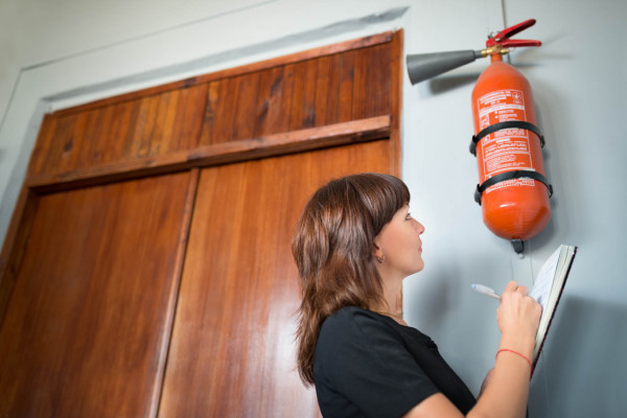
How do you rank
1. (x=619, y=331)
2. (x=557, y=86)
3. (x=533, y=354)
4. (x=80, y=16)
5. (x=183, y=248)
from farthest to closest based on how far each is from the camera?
(x=80, y=16) > (x=183, y=248) > (x=557, y=86) > (x=619, y=331) > (x=533, y=354)

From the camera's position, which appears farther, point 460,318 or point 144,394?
point 144,394

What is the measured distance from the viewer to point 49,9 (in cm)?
279

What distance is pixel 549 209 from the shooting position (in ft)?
3.99

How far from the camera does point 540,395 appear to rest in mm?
1161

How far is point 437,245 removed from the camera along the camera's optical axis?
4.68ft

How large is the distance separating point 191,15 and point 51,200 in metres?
1.08

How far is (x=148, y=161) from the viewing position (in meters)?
2.09

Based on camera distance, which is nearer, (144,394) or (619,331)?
(619,331)

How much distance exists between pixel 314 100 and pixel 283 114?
0.43 feet

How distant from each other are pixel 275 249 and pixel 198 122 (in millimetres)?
706

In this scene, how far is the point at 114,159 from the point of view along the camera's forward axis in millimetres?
2193

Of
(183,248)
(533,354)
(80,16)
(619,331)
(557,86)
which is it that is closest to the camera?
(533,354)

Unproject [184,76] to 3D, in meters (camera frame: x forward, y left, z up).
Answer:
(2.26, 0.58, 0.60)

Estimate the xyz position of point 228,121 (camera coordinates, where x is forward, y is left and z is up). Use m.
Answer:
(2.04, 0.35, 0.35)

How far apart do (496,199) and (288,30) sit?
1.24m

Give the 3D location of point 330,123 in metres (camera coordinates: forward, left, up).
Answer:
(1.81, -0.06, 0.31)

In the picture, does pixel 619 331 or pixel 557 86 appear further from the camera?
pixel 557 86

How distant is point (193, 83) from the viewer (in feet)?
7.20

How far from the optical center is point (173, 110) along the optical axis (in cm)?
217

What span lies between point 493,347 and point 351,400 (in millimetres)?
606

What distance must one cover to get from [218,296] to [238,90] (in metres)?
0.86

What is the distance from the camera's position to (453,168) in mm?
1500
